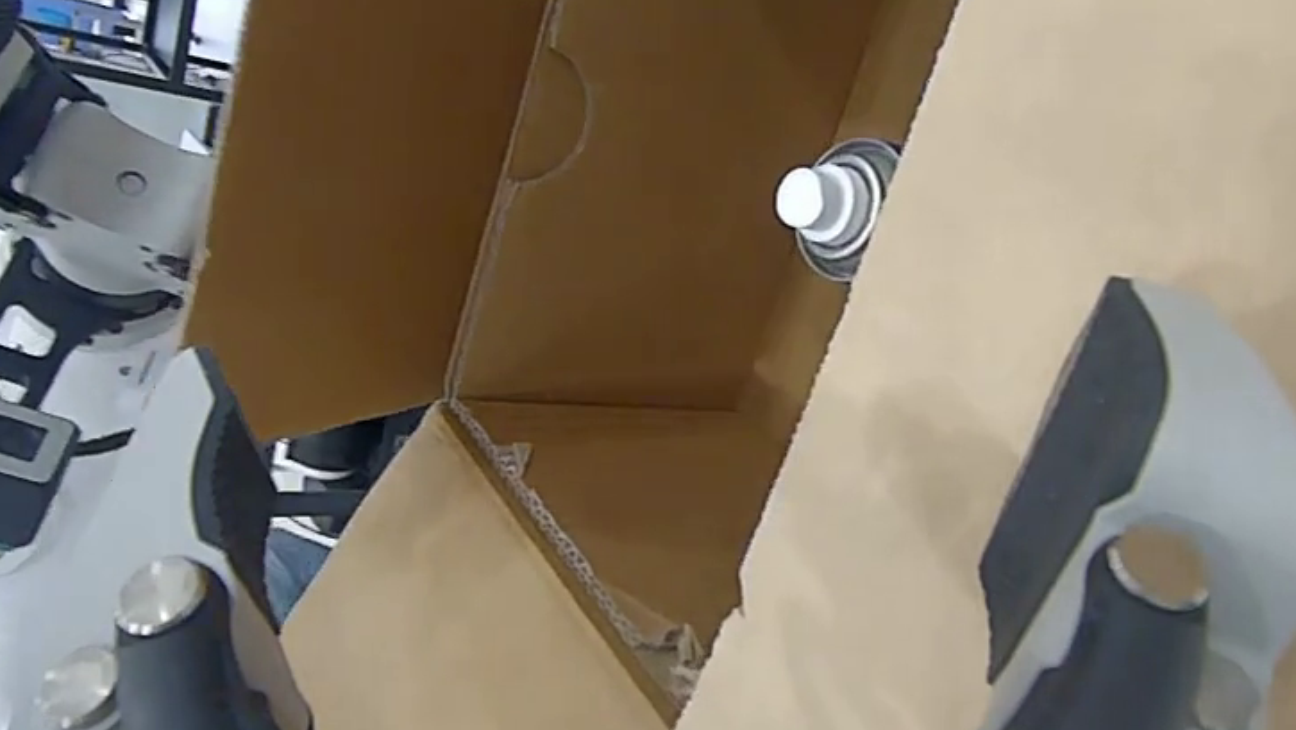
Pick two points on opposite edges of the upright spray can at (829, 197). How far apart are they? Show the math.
Physical size ≈ 3.6 cm
Endpoints: (806, 261), (850, 141)
Size in the image = √((850 − 806)² + (261 − 141)²) = 128 px
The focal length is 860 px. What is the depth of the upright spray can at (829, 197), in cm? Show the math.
Depth = focal length × physical size ÷ size in the image = 860 × 3.6 ÷ 128 = 24.2 cm
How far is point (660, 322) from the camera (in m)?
0.372
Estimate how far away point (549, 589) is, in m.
0.247
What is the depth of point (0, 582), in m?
0.394
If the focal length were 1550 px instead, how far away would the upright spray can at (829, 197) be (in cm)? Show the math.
Depth = focal length × physical size ÷ size in the image = 1550 × 3.6 ÷ 128 = 43.6 cm
